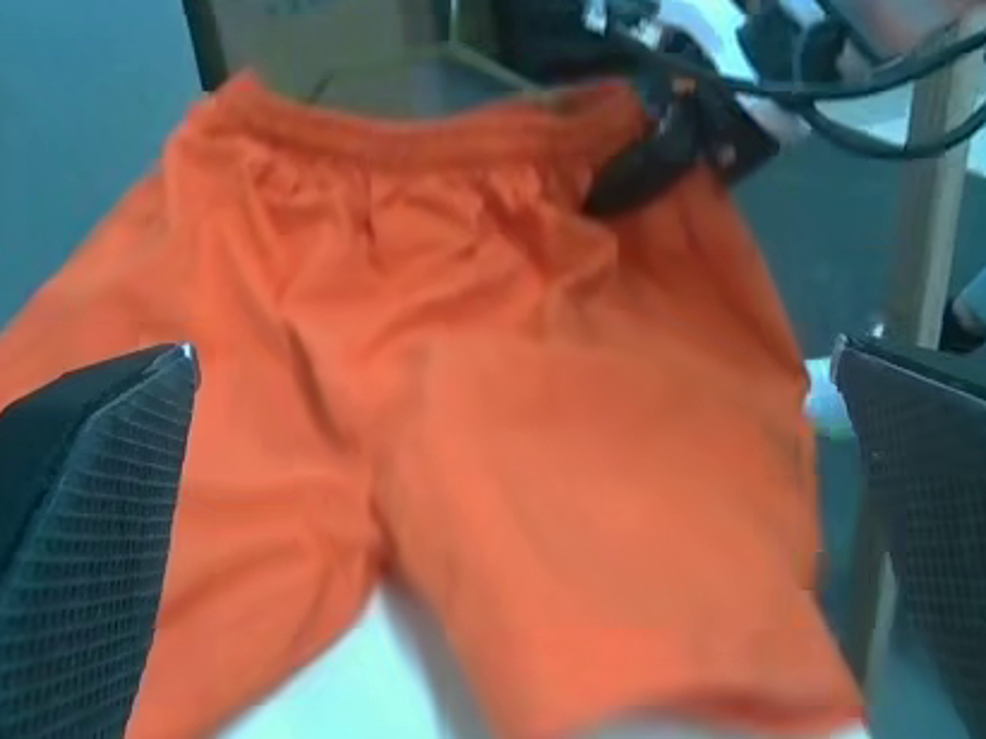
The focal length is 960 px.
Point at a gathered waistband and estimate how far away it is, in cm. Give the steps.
Location: (581, 125)
Edges: (224, 117), (641, 128)
Span in pixels = √((641 − 224)² + (128 − 117)²) = 417 px
Actual span ≈ 19.4 cm
Depth = focal length × actual span / span in pixels = 960 × 19.4 / 417 = 44.7 cm
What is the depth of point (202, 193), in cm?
42.7
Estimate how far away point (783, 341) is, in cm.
42.1
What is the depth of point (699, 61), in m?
0.406
